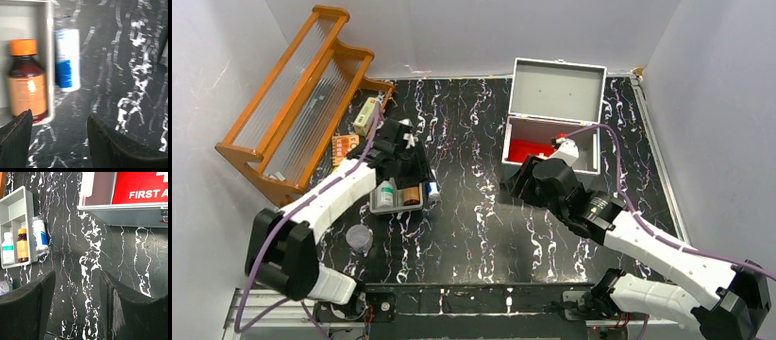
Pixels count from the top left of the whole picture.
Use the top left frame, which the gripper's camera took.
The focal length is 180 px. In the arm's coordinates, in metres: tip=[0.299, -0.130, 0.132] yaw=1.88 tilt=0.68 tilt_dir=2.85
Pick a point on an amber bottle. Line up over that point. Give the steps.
Amber bottle: pixel (26, 87)
Spot straight below the gripper: (34, 90)
Offset right in the image ≈ -0.008 m
Offset up in the image ≈ 0.005 m
Image right, in the arm's axes = (cos(yaw), sin(yaw)) = (cos(1.88), sin(1.88)) = (-0.304, 0.953)
Image up, in the arm's axes = (-sin(yaw), cos(yaw)) = (-0.953, -0.304)
Move = offset right · image right + offset up · image up = -0.008 · (-0.304, 0.953) + 0.005 · (-0.953, -0.304) = (-0.002, -0.009) m
Target = tip + move = (0.299, -0.130) + (-0.002, -0.009) = (0.297, -0.139) m
Distance to move = √((-0.002)² + (-0.009)²) = 0.009 m
Lined up before moving (within 0.02 m)? 0.009 < 0.02, so yes
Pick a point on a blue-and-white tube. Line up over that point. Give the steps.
Blue-and-white tube: pixel (67, 59)
Spot straight below the gripper: (34, 90)
Offset right in the image ≈ 0.050 m
Offset up in the image ≈ 0.031 m
Image right, in the arm's axes = (cos(yaw), sin(yaw)) = (cos(1.88), sin(1.88)) = (-0.304, 0.953)
Image up, in the arm's axes = (-sin(yaw), cos(yaw)) = (-0.953, -0.304)
Move = offset right · image right + offset up · image up = 0.050 · (-0.304, 0.953) + 0.031 · (-0.953, -0.304) = (-0.045, 0.038) m
Target = tip + move = (0.299, -0.130) + (-0.045, 0.038) = (0.254, -0.092) m
Distance to move = √((-0.045)² + 0.038²) = 0.059 m
Lined up before moving (within 0.02 m)? 0.059 ≥ 0.02, so no
